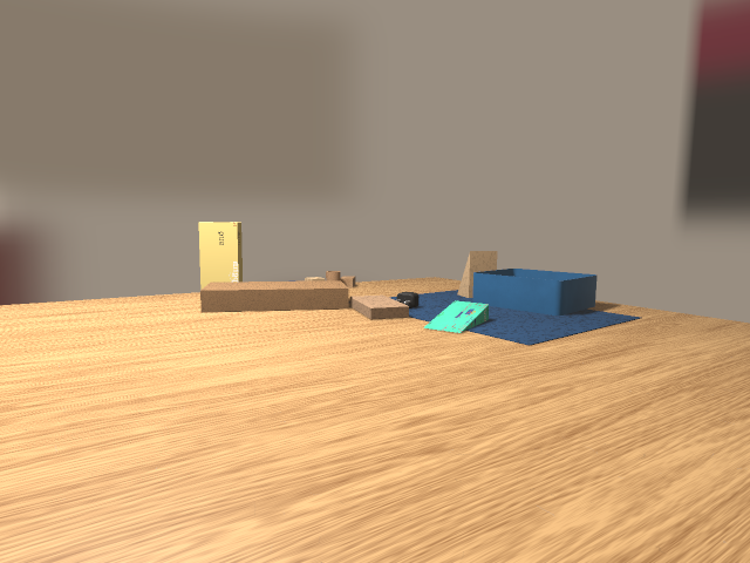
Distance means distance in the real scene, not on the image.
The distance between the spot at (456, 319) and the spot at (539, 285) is 18.9 cm.
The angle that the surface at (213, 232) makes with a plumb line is 0 degrees.
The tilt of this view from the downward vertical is 83 degrees.
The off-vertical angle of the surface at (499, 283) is 0 degrees.
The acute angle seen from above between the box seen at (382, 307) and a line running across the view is 72 degrees.
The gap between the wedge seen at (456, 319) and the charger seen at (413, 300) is 8.3 cm.
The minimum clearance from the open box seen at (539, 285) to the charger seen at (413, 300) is 11.4 cm.
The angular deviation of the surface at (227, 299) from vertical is 0 degrees.
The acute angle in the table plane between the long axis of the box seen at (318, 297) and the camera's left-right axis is 11 degrees.
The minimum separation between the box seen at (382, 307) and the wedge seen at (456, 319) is 5.2 cm.
